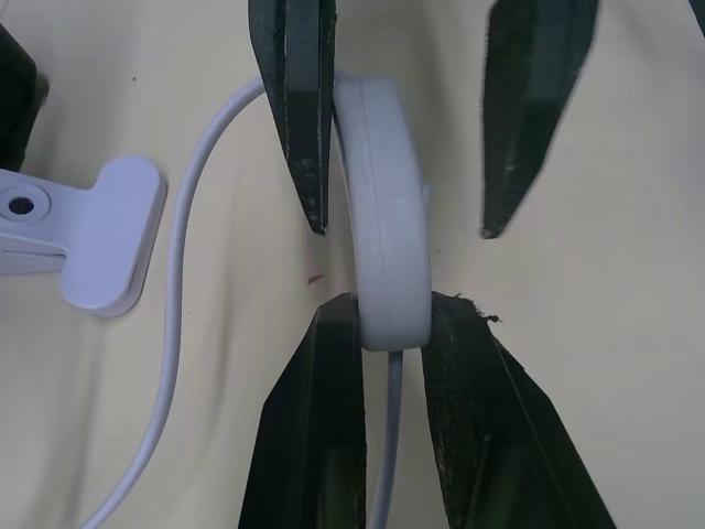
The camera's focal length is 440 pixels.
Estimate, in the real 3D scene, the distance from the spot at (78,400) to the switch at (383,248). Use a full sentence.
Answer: A string stretched from the spot at (78,400) to the switch at (383,248) would measure 15.4cm.
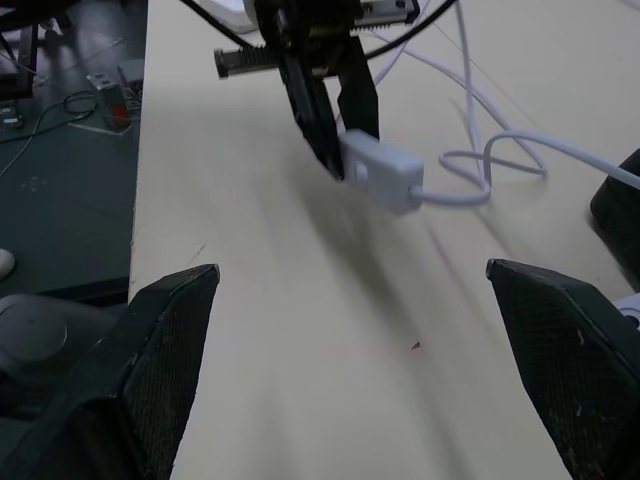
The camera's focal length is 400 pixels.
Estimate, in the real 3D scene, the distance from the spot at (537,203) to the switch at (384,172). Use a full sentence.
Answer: A string stretched from the spot at (537,203) to the switch at (384,172) would measure 20.6cm.
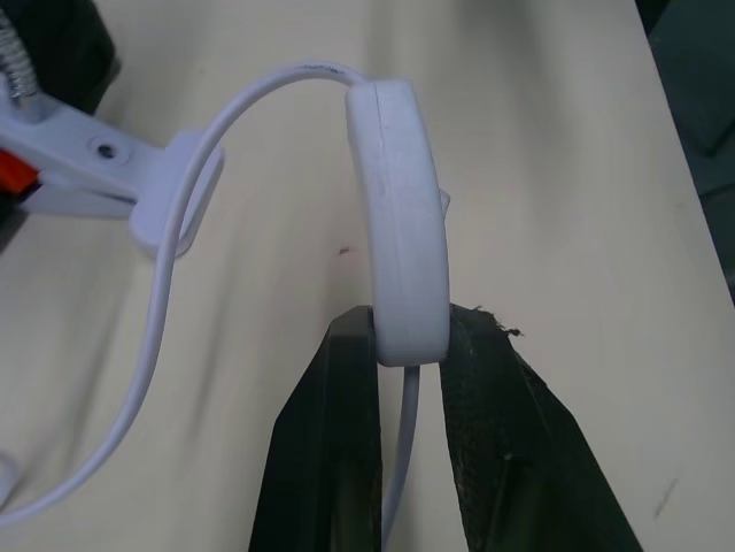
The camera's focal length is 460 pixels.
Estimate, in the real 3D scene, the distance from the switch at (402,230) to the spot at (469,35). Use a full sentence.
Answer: A string stretched from the switch at (402,230) to the spot at (469,35) would measure 24.7cm.
